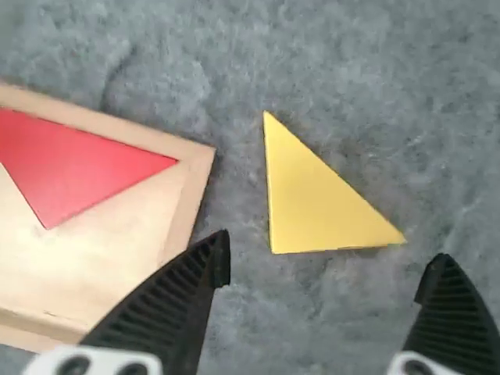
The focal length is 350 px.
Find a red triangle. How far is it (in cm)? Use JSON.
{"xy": [65, 168], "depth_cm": 16.0}
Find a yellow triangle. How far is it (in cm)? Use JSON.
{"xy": [318, 214], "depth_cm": 17.3}
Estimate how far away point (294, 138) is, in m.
0.167
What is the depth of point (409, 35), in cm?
16.8
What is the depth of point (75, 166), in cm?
16.0
